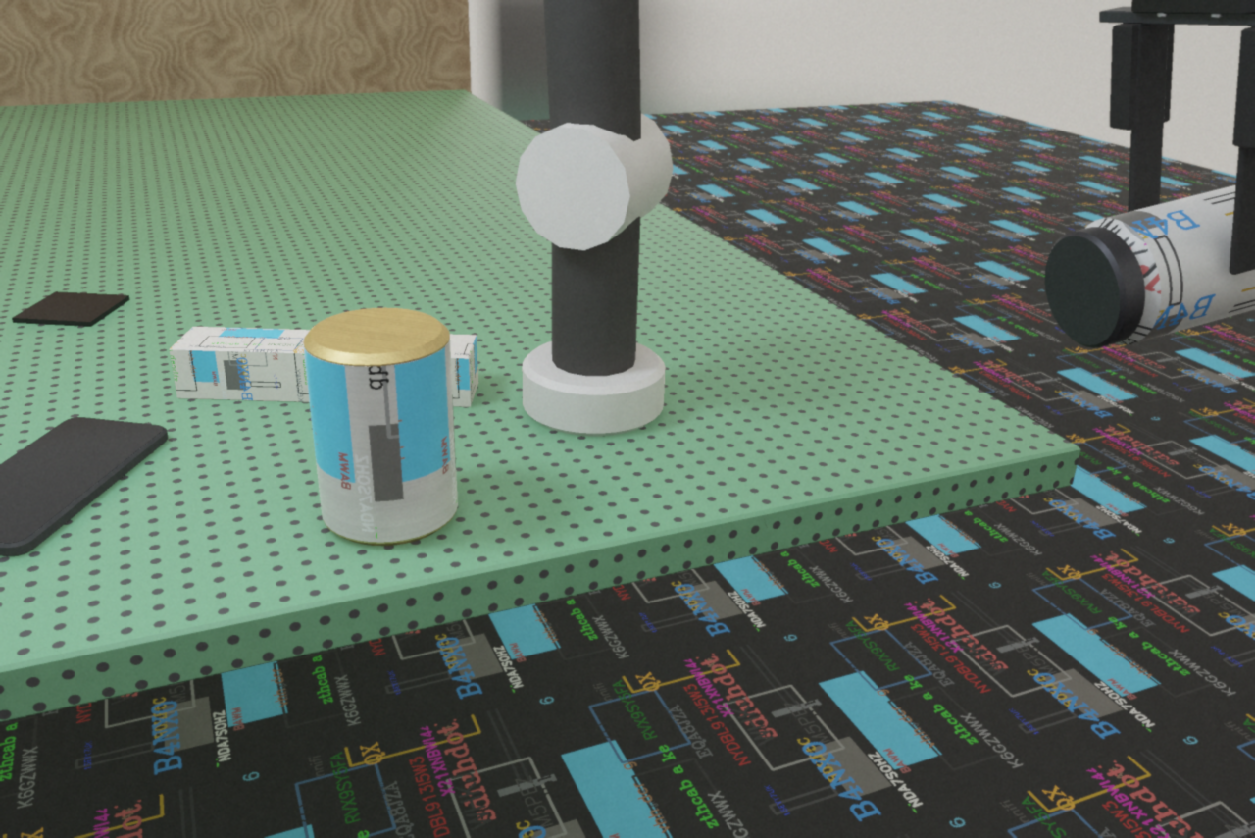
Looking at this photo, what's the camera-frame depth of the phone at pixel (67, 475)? Approx. 61.3 centimeters
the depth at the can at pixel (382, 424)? Approx. 53.7 centimeters
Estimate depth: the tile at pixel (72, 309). Approx. 86.3 centimeters
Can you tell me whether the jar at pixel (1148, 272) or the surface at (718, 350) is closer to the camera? The jar at pixel (1148, 272)
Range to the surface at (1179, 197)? Approx. 420.5 centimeters
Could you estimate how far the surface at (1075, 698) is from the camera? Approx. 149.8 centimeters
